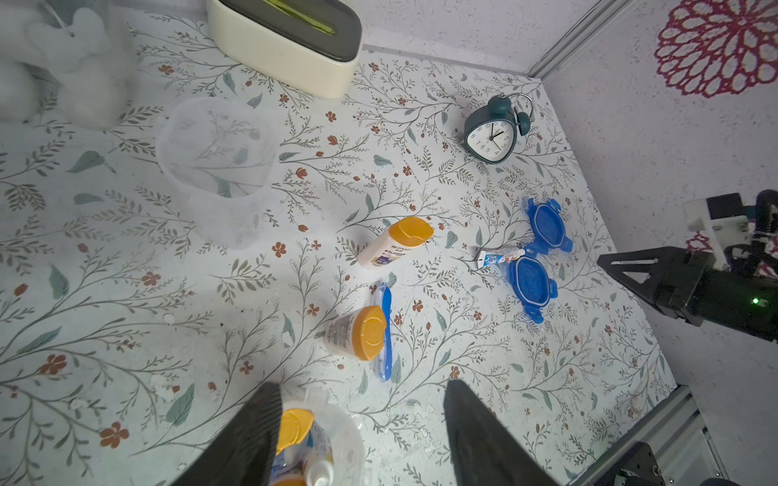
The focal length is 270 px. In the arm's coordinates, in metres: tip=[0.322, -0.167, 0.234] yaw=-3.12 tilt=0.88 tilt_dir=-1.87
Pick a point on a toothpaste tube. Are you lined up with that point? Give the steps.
Toothpaste tube: at (490, 257)
Going straight down, the gripper lands at: (293, 362)
Gap right in the image ≈ 0.286 m
Gap up in the image ≈ 0.139 m
Image right, in the arm's axes = (cos(yaw), sin(yaw)) = (cos(-3.12), sin(-3.12)) = (-1.000, -0.022)
Image up, in the arm's axes = (-sin(yaw), cos(yaw)) = (0.022, -1.000)
Move = gap right × image right + gap up × image up = 0.286 × (-1.000, -0.022) + 0.139 × (0.022, -1.000) = (-0.283, -0.145) m
Goal = tip + move = (0.322, -0.167) + (-0.283, -0.145) = (0.039, -0.312) m
Distance to move = √((-0.283)² + (-0.145)²) = 0.318 m
Lined up (within 0.02 m)? 0.318 ≥ 0.02, so no
